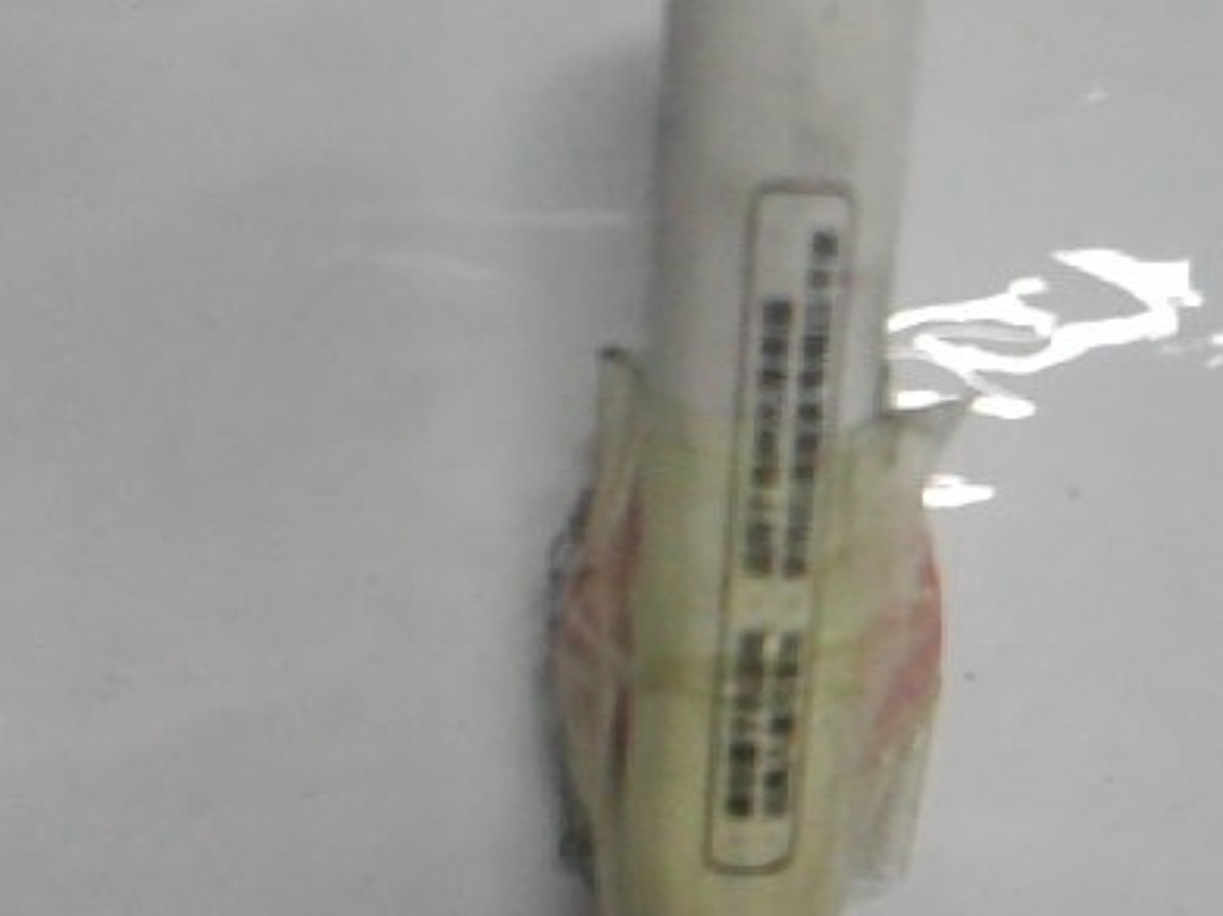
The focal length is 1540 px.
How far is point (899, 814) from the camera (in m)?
0.127
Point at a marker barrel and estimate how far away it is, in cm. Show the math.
Location: (761, 698)
Edges: (634, 640), (858, 659)
Apparent span = √((858 − 634)² + (659 − 640)²) = 225 px
Real span ≈ 1.4 cm
Distance = focal length × real span ÷ apparent span = 1540 × 1.4 ÷ 225 = 9.6 cm
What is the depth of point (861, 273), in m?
0.090
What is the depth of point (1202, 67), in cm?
11.9
